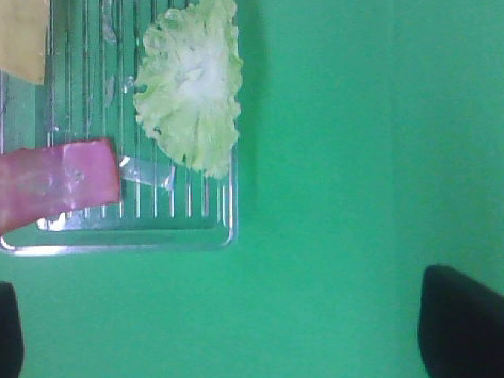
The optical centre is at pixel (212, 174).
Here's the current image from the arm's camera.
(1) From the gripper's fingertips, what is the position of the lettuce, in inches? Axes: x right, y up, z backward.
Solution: (-0.6, 3.7, -8.8)
